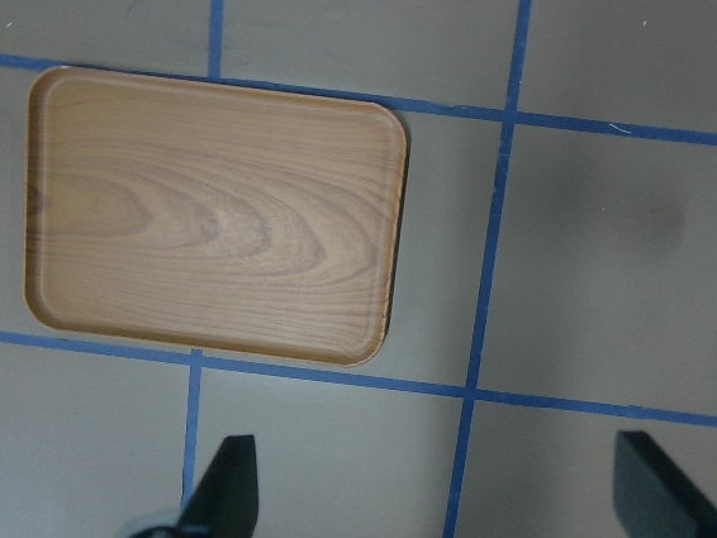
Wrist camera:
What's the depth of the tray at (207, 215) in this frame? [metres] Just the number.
0.499
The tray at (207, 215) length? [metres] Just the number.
0.314
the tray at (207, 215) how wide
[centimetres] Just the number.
22.4
